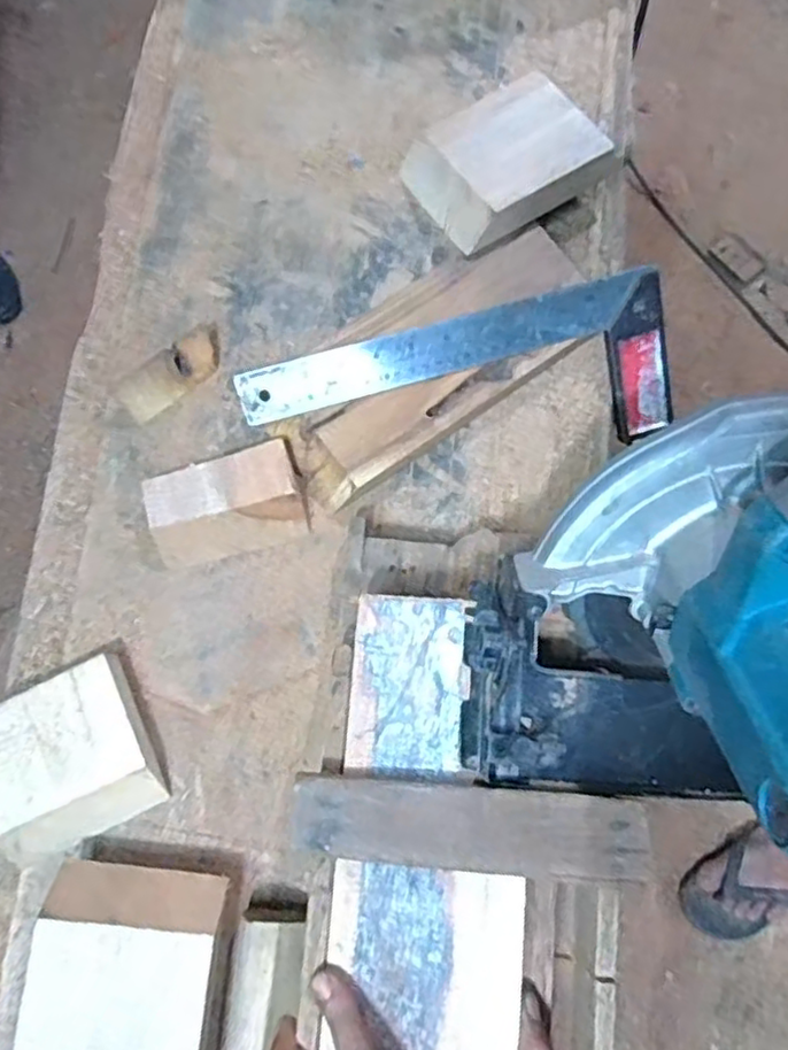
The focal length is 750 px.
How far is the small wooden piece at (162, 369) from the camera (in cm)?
55.0
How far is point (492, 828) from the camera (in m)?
0.397
